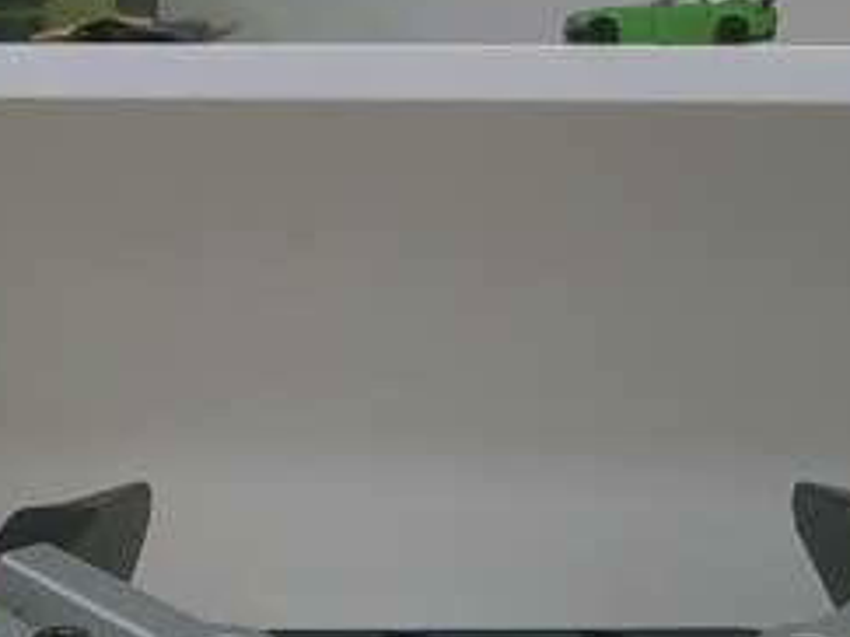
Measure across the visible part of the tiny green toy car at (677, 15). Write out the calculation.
True span ≈ 7.9 cm
Endpoints: (571, 15), (778, 15)
Span in pixels = 778 − 571 = 207 px
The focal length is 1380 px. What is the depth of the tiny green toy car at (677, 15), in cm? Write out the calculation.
Depth = focal length × true span / span in pixels = 1380 × 7.9 / 207 = 52.7 cm
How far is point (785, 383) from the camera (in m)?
0.683
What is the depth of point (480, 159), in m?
0.690
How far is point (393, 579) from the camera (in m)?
0.714
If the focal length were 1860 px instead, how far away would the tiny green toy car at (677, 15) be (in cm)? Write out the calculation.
Depth = focal length × true span / span in pixels = 1860 × 7.9 / 207 = 71.0 cm
